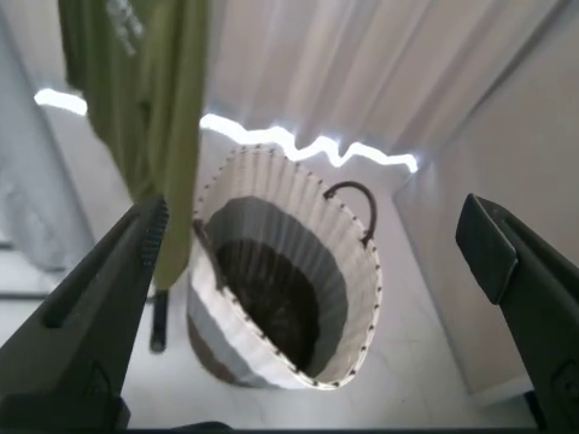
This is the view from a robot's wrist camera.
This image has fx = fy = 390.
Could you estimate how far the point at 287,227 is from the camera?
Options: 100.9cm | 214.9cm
100.9cm
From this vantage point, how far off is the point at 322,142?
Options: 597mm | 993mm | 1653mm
1653mm
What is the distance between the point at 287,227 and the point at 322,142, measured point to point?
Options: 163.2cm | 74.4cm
74.4cm
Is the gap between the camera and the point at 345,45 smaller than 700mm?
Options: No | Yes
No
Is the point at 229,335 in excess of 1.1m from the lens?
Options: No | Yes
No
